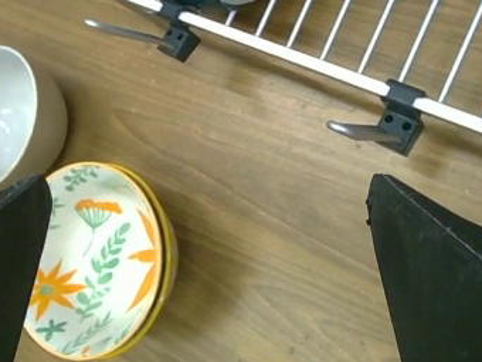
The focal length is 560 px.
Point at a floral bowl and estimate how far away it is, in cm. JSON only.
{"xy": [98, 283], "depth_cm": 39.0}
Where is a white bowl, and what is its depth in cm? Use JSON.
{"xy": [16, 105], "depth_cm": 47.7}
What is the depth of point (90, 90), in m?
0.463
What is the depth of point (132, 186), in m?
0.347
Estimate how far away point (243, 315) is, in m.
0.361
